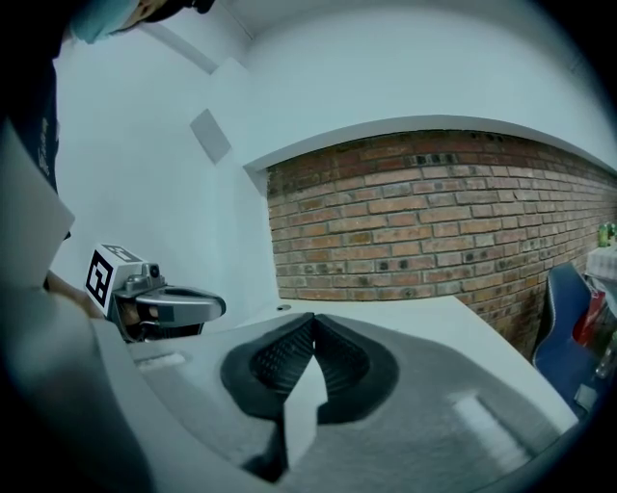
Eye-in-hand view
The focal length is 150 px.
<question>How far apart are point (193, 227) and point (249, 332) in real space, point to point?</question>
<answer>64.2 centimetres</answer>
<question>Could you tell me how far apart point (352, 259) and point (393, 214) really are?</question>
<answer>25.1 centimetres</answer>
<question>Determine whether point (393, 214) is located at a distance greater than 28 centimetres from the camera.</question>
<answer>yes</answer>
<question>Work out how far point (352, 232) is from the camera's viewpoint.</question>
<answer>59.6 centimetres</answer>
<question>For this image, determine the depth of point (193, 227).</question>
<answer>50.7 centimetres</answer>
